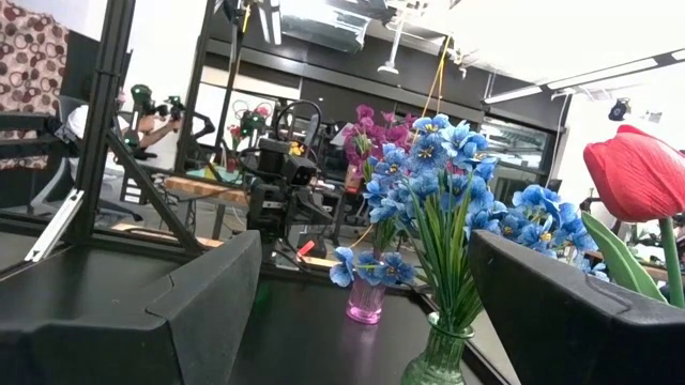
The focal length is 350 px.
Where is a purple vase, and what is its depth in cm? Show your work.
Location: (365, 303)
Edges: (350, 295), (381, 304)
Size in the image = √((381 − 350)² + (304 − 295)²) = 32 px
Real size ≈ 5.9 cm
Depth = focal length × real size ÷ size in the image = 350 × 5.9 ÷ 32 = 64.5 cm
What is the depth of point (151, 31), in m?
3.006
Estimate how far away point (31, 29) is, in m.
2.702
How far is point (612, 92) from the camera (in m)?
4.246
